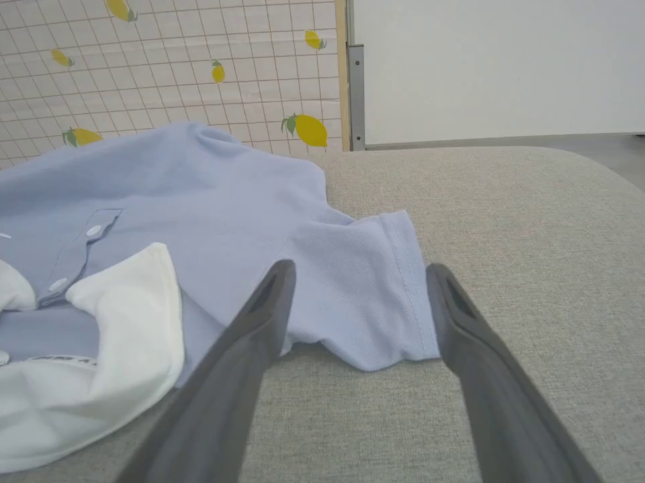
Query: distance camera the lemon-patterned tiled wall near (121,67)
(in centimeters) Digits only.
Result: 79.8
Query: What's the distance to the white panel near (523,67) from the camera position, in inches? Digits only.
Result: 36.1
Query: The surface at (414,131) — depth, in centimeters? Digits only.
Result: 105.3
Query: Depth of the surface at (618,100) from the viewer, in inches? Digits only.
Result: 37.8
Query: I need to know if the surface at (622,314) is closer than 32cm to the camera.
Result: Yes
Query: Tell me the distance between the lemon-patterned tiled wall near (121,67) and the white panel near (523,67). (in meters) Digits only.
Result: 1.077
